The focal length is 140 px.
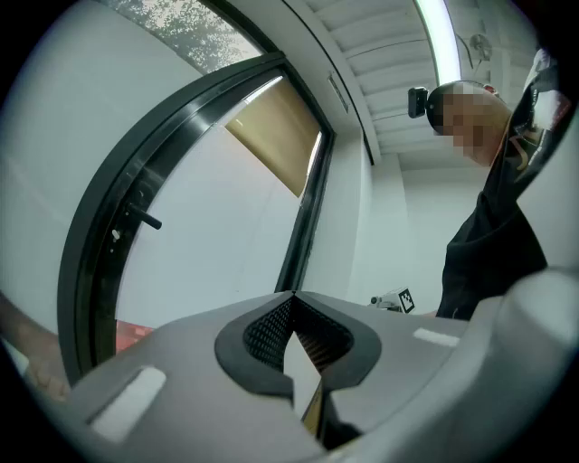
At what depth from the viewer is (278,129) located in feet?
2.37

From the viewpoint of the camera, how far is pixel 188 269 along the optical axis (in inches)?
16.36

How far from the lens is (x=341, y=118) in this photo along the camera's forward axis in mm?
1164

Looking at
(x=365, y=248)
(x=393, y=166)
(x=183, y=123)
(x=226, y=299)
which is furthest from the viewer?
(x=393, y=166)

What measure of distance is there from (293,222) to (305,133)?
733 millimetres

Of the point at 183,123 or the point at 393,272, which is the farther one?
the point at 393,272

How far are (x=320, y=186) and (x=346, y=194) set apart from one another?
209 millimetres

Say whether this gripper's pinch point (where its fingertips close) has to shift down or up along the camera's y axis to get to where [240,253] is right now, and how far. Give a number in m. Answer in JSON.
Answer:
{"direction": "down", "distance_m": 0.057}

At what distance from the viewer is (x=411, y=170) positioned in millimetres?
1554

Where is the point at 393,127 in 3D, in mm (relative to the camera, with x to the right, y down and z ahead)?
(1235, -1235, 1185)

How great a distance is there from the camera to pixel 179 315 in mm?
372

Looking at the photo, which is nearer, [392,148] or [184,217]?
[184,217]

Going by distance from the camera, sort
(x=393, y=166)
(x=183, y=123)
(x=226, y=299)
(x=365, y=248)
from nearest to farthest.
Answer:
(x=183, y=123), (x=226, y=299), (x=365, y=248), (x=393, y=166)

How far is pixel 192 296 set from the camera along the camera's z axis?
1.367 ft

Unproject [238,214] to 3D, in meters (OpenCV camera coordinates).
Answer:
(-0.230, -0.063, 0.576)

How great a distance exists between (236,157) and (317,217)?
0.64 m

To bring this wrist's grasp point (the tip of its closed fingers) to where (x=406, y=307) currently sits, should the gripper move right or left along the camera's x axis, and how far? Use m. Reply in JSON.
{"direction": "right", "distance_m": 0.265}

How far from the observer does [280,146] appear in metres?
0.75

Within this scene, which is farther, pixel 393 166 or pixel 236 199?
pixel 393 166

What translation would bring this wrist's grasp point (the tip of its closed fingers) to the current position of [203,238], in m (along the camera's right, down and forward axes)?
(-0.336, -0.018, 0.350)

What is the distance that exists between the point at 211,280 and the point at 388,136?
2235mm

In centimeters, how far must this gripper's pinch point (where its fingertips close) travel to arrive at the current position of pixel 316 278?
75.6

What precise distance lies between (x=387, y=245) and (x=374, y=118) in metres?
1.46

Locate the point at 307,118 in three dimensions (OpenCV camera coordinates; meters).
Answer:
(0.139, -0.938, 0.972)

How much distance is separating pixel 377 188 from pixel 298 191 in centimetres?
115.1

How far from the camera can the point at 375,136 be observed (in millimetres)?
1280

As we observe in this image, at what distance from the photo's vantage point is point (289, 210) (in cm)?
83.4
